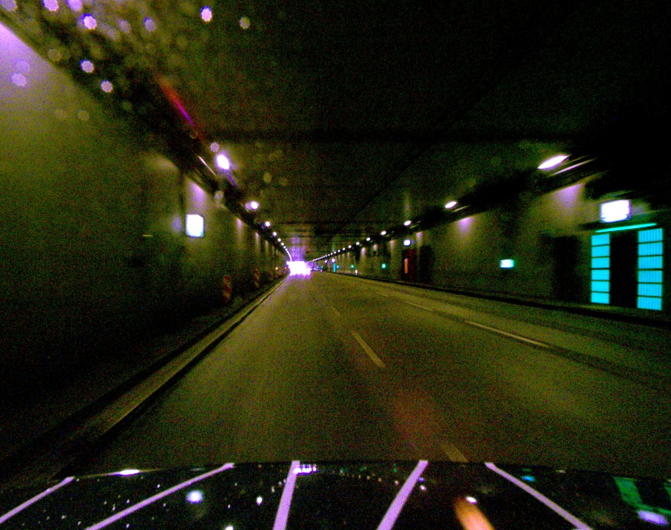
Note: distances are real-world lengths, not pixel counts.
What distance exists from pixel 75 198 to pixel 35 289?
4.98ft

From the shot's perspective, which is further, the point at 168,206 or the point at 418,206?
the point at 418,206

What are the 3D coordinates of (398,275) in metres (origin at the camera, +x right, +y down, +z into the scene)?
(5.76, 1.00, 36.77)

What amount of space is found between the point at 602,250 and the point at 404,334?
7711 mm

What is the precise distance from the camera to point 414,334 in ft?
29.6

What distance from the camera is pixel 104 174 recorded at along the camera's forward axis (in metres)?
6.01

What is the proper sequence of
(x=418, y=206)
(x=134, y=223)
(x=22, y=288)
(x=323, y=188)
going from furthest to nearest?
1. (x=418, y=206)
2. (x=323, y=188)
3. (x=134, y=223)
4. (x=22, y=288)

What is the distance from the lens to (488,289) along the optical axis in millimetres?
19444

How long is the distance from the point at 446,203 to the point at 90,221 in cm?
2024

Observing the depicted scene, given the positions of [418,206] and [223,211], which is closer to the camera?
[223,211]

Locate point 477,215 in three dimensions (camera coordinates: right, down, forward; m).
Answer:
(7.26, -2.55, 20.60)

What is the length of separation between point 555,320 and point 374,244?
37.9 metres

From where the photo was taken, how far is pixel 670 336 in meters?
8.27

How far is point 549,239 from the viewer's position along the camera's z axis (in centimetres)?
1451

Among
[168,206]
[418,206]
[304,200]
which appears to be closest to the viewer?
[168,206]

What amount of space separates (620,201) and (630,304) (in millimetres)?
3081

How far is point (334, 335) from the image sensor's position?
9001mm

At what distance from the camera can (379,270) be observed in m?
45.9

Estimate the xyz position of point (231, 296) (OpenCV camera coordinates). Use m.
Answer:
(-4.89, 1.48, 17.15)

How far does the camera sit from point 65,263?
16.0ft

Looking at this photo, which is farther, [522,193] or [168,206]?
[522,193]

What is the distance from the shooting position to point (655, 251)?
10.7 metres

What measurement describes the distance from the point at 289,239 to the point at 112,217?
139 feet
